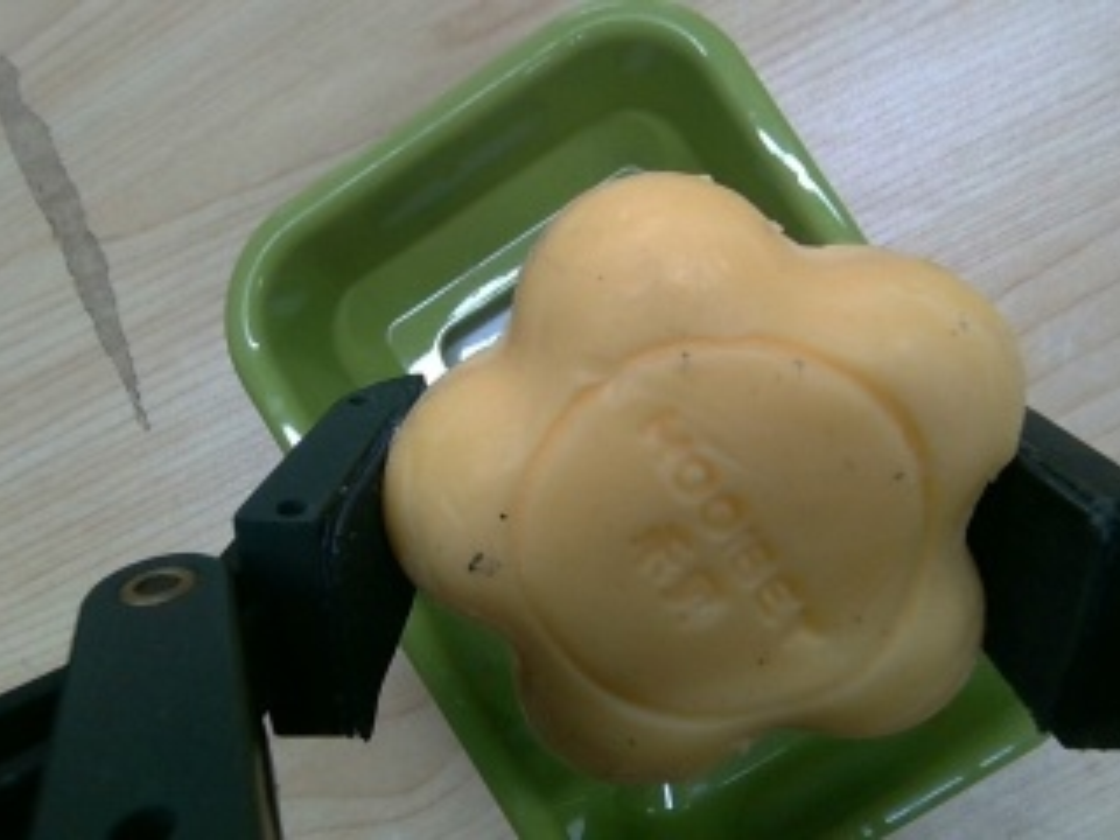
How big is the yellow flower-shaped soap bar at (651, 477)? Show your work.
Physical size: about 5.4 cm
Endpoints: (428, 393), (978, 600)
Apparent size = sqrt((978 - 428)^2 + (600 - 393)^2) = 588 px
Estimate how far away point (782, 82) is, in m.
0.150
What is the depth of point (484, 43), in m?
0.155
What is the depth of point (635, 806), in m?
0.129
